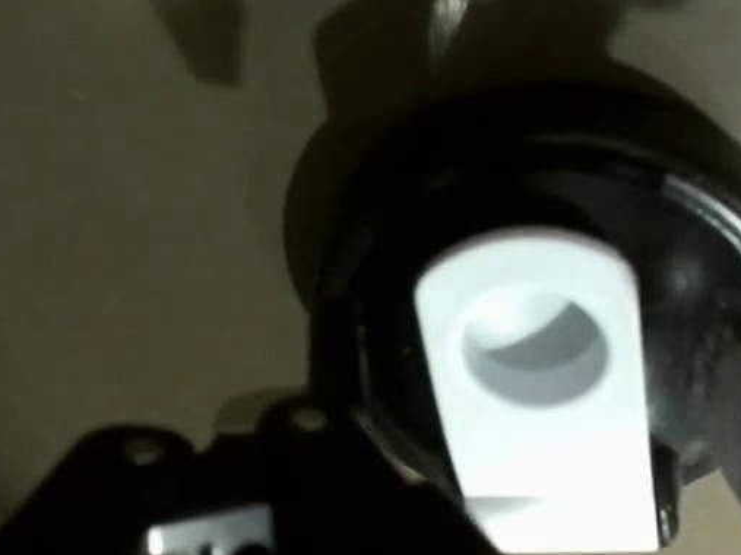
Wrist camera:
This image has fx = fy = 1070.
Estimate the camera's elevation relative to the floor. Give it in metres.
0.186
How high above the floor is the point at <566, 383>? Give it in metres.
0.046
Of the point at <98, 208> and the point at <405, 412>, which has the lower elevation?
point at <98, 208>
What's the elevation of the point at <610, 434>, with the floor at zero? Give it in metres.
0.049
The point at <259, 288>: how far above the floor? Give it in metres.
0.000
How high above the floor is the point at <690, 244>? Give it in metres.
0.027
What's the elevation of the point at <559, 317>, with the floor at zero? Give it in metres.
0.041
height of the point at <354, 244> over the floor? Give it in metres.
0.025
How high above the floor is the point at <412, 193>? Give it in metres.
0.024
